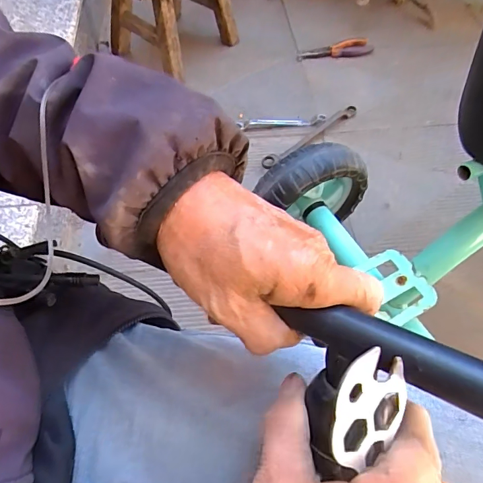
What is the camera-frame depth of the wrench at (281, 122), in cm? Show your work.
Edges: (237, 125), (325, 120)
Actual span parallel to the image plane ≈ 18.3 cm
Span in pixels = sqrt((325 - 237)^2 + (125 - 120)^2) = 88 px
Focal length ≈ 420 px
Depth = focal length * actual span / span in pixels = 420 * 18.3 / 88 = 87.3 cm
